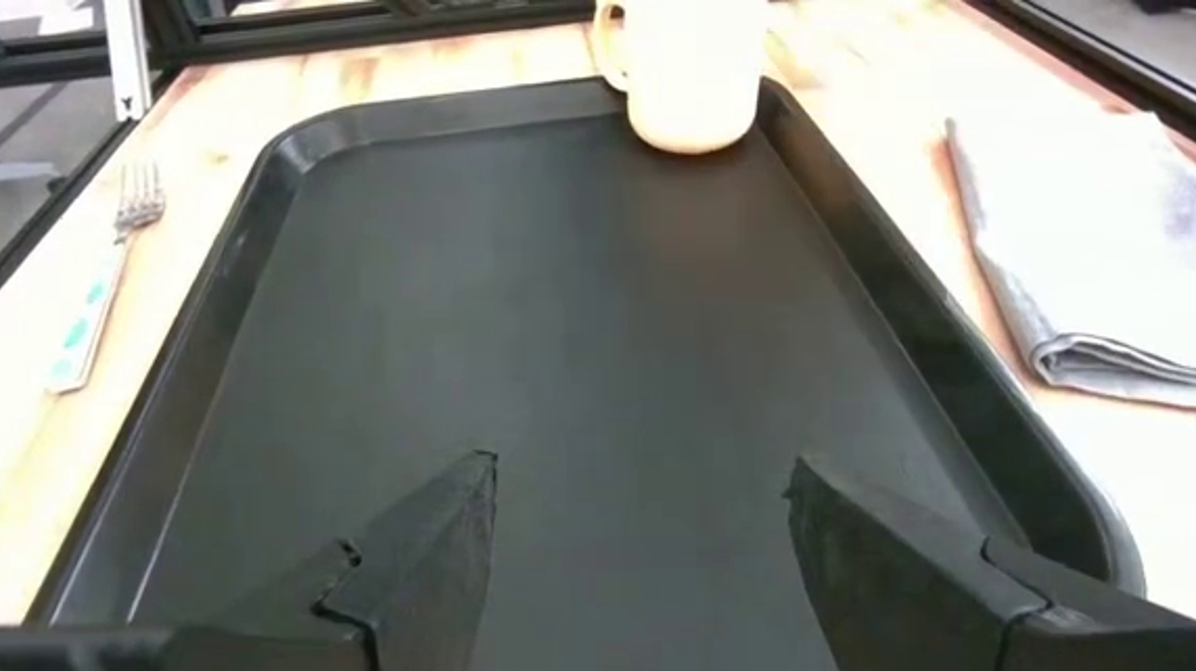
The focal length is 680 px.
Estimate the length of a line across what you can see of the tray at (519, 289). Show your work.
Actual span ≈ 35.2 cm
Edges: (130, 414), (1031, 414)
Apparent span = 1031 - 130 = 901 px
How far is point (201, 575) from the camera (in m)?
0.247
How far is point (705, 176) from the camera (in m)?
0.425
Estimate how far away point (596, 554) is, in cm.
24.3
